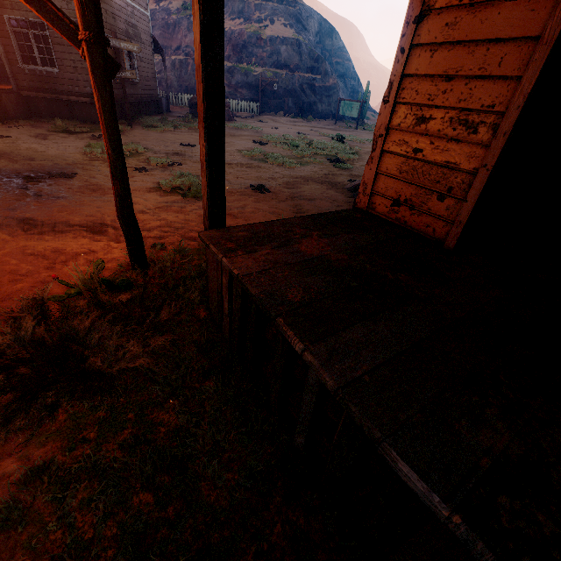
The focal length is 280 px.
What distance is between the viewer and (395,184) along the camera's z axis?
291 cm

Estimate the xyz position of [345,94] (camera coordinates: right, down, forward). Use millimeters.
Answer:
(10069, -28721, 43250)

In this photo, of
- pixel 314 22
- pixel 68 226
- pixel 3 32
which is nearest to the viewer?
pixel 68 226

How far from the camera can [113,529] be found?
1510 millimetres

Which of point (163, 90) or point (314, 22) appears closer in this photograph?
point (163, 90)

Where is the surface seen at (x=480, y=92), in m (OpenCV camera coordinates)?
(1.53, -1.43, 2.14)

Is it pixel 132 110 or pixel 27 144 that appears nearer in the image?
pixel 27 144

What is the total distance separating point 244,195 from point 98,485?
5.85 metres

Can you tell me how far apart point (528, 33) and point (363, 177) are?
158cm

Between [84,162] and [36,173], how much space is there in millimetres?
1382

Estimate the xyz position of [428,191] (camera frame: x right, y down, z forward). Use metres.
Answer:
(1.40, -0.84, 2.65)

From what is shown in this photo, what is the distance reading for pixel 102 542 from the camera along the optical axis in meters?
1.47

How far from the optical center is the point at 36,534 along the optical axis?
1455 millimetres

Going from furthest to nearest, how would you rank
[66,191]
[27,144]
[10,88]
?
[10,88], [27,144], [66,191]

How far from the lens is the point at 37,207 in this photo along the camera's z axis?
4836 millimetres

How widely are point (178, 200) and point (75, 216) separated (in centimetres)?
185

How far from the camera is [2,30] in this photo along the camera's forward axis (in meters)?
10.4

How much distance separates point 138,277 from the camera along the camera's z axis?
133 inches

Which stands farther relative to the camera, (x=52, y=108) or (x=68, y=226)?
(x=52, y=108)

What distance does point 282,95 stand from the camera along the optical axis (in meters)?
26.9

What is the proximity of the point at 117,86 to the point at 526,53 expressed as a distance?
16470 millimetres

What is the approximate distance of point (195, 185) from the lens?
256 inches

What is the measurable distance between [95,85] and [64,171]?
5.66m
